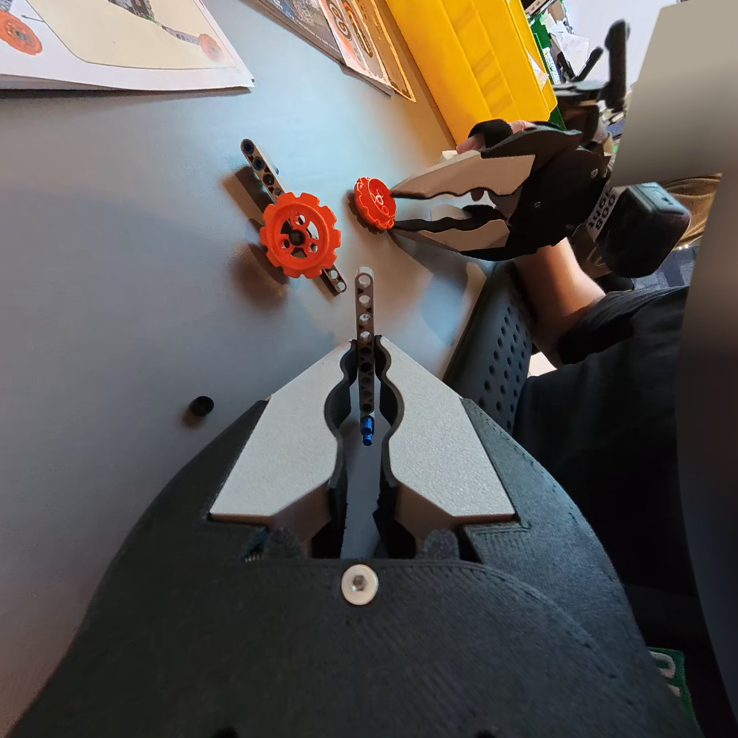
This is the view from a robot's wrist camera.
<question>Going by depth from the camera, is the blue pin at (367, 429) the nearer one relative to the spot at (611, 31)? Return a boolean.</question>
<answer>True</answer>
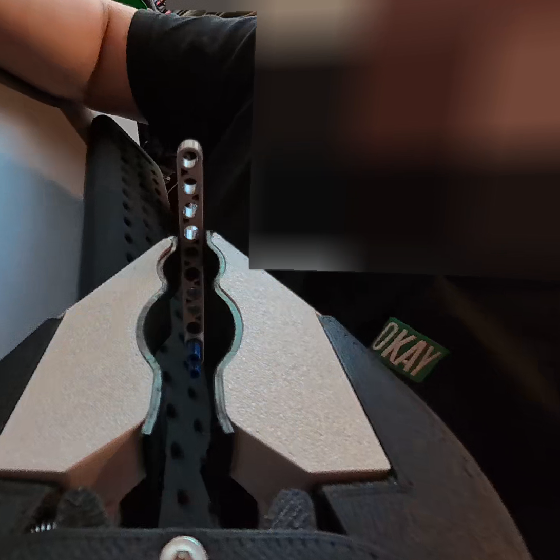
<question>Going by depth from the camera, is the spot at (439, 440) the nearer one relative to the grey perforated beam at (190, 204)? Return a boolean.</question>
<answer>True</answer>
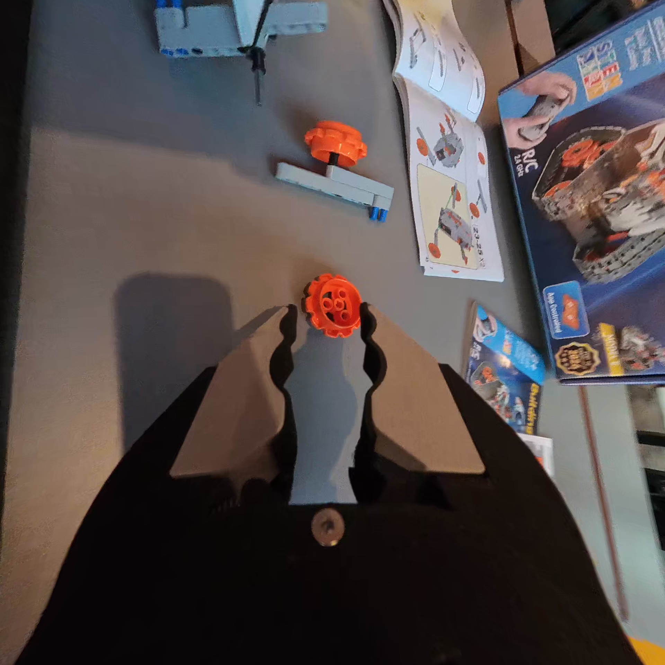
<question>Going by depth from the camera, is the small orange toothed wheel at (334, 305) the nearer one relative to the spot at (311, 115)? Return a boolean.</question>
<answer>True</answer>
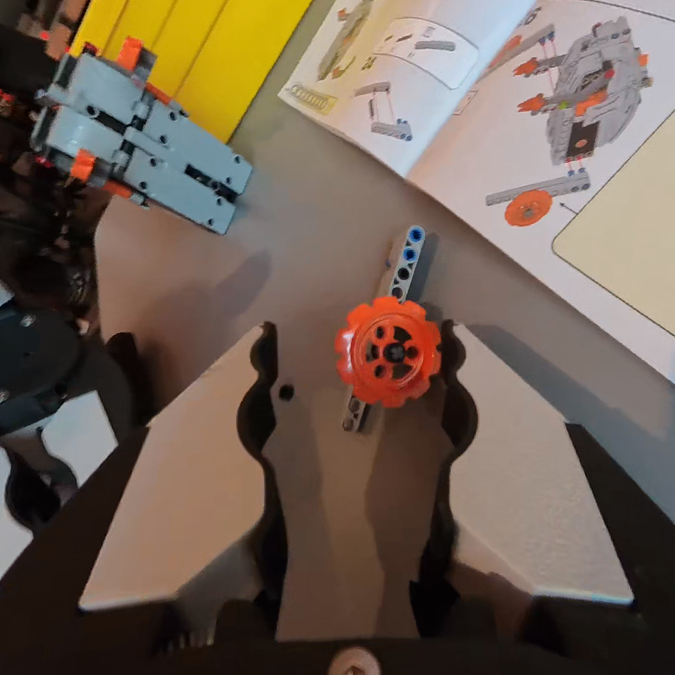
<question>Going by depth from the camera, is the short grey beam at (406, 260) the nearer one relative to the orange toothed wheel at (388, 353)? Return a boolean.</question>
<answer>False</answer>
